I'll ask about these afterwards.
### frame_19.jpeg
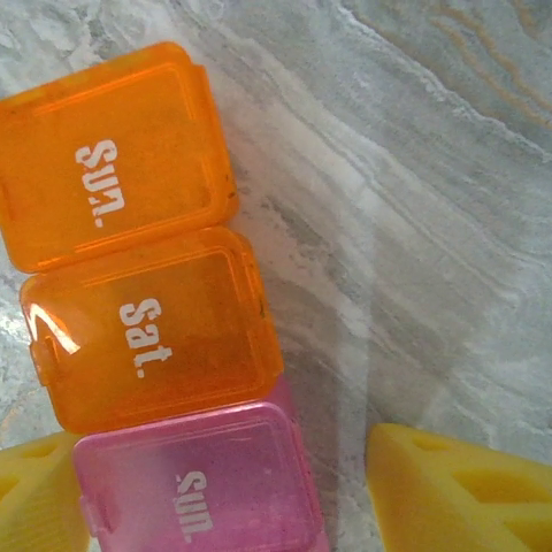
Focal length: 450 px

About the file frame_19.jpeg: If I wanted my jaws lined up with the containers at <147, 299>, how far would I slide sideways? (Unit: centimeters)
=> Left by 1.4 cm.
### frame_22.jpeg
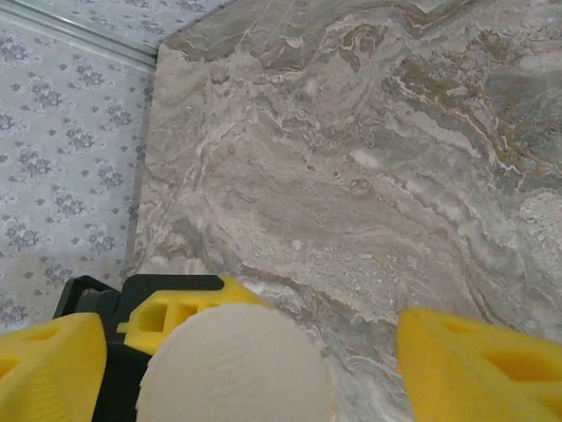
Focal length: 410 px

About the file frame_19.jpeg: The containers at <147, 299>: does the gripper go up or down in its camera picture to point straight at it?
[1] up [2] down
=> [1] up
